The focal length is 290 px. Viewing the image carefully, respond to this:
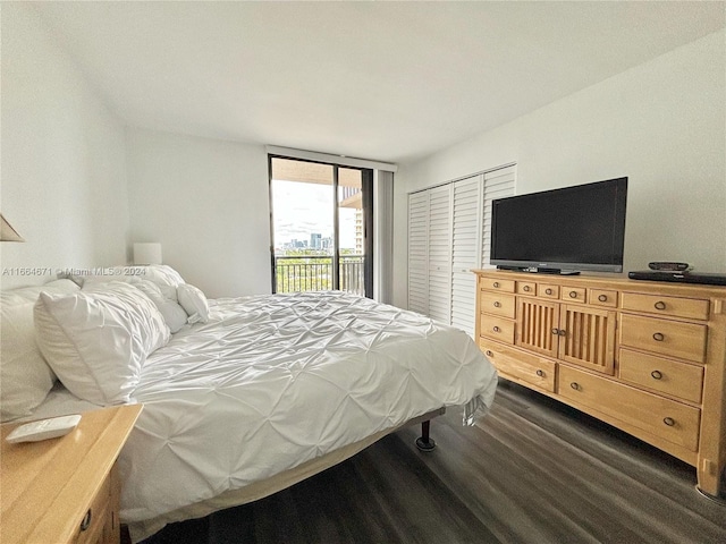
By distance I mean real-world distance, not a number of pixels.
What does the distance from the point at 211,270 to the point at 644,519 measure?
395 centimetres

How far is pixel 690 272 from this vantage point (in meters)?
1.75

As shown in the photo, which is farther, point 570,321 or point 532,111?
point 532,111

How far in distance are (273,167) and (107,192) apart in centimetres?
191

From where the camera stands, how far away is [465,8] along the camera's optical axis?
5.13 feet

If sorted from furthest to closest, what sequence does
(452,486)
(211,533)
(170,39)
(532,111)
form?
1. (532,111)
2. (170,39)
3. (452,486)
4. (211,533)

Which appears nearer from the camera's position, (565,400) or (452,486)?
(452,486)

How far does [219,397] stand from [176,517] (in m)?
0.43

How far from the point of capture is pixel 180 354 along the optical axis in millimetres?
1436

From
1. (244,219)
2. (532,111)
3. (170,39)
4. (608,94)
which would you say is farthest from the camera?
(244,219)

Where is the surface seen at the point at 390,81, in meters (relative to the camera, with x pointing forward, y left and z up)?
(2.21, -0.21, 1.45)

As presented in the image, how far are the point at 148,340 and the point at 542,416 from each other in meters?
2.54

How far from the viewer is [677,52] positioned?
6.22ft

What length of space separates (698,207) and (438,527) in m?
2.42

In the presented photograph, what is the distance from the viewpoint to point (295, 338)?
1634mm

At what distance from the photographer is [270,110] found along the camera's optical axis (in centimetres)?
267

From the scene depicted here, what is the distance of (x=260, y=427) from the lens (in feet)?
3.52

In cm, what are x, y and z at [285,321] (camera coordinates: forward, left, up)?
(196, 52, -33)

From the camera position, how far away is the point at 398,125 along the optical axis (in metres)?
3.03

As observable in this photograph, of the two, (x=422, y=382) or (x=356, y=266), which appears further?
(x=356, y=266)

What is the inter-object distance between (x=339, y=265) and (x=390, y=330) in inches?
114

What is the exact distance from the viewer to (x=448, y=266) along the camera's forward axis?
389 centimetres

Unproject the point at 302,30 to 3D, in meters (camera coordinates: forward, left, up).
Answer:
(1.71, 0.35, 1.42)
